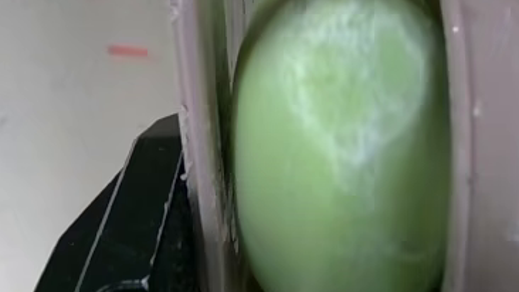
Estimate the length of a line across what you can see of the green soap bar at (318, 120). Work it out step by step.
Actual span ≈ 2.3 cm
Edges: (232, 124), (449, 116)
Span in the image = √((449 - 232)² + (124 - 116)²) = 217 px
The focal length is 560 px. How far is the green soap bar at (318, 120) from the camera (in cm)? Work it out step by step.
Depth = focal length × actual span / span in the image = 560 × 2.3 / 217 = 5.9 cm
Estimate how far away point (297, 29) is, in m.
0.06
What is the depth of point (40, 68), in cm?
15.6
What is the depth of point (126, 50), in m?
0.15
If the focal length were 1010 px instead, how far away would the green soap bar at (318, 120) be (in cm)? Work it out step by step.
Depth = focal length × actual span / span in the image = 1010 × 2.3 / 217 = 10.7 cm
